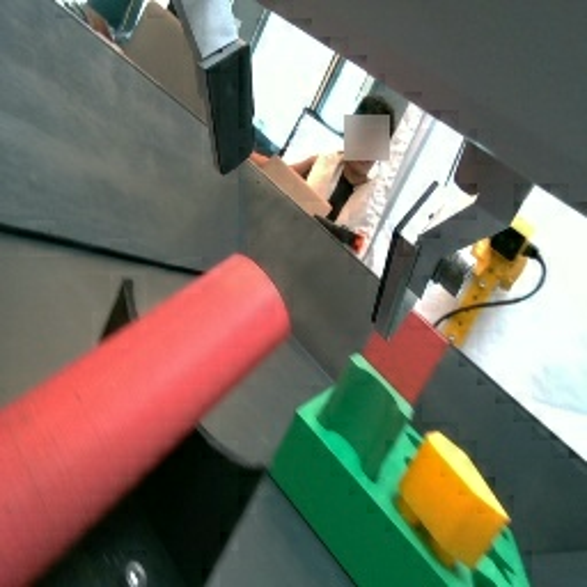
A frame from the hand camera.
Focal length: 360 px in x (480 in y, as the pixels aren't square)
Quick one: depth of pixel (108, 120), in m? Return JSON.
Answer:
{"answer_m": 0.429}
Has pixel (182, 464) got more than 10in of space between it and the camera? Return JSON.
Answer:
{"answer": false}
